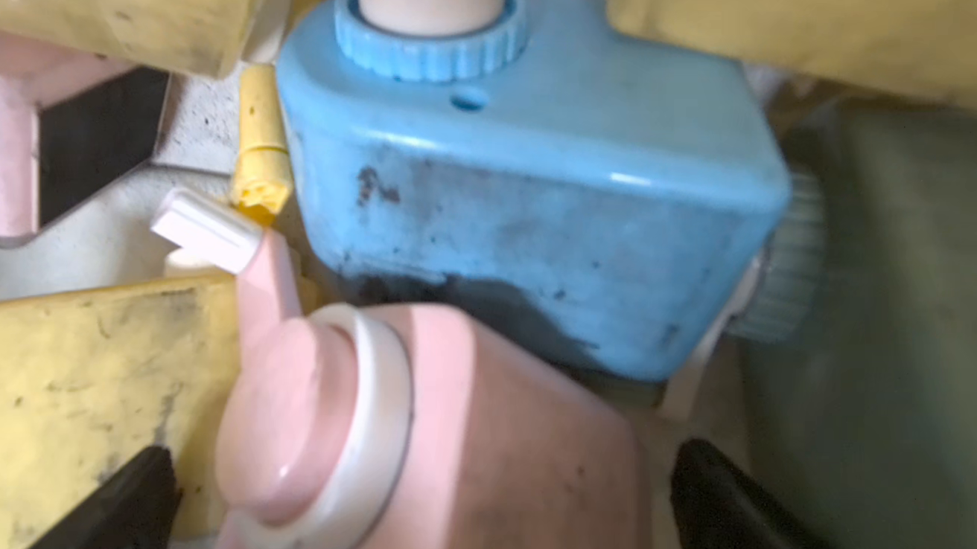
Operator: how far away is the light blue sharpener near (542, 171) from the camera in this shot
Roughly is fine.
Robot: 3 inches
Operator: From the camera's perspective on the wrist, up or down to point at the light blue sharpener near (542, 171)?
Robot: Up
